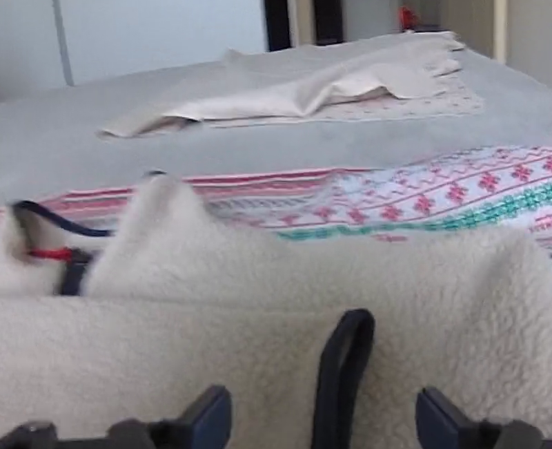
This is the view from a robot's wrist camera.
The range offset of the point at x=268, y=188 beyond the point at x=404, y=201 is 7 cm.
A straight line from the point at x=350, y=142 to the point at x=110, y=88 would be 75 cm long.
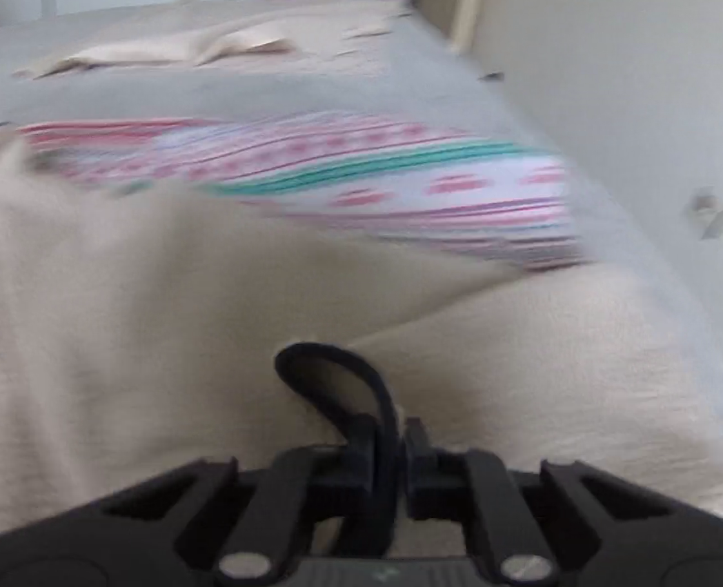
The range offset of the point at x=514, y=46 beyond the point at x=44, y=229 is 116 cm.
A straight line from the point at x=190, y=97 to the point at x=44, y=229 would be 28 cm long.
